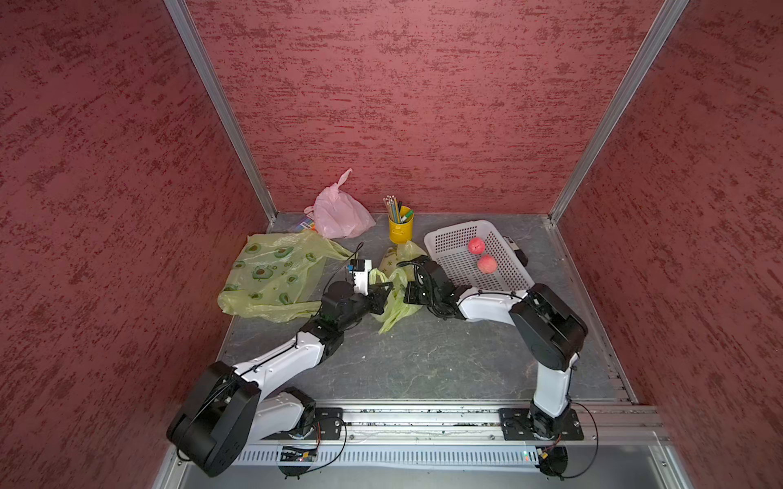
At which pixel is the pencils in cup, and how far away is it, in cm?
(399, 213), 110.1 cm
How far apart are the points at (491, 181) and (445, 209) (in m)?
0.214
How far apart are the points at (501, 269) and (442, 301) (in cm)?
37.0
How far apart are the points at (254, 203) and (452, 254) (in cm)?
78.7
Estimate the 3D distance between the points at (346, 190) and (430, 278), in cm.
59.9
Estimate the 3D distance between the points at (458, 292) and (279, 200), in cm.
84.9
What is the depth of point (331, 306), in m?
0.628
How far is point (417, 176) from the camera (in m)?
1.111
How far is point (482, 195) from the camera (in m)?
1.178
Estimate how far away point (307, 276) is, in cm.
103.5
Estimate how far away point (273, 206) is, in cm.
123.6
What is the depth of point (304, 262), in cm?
103.4
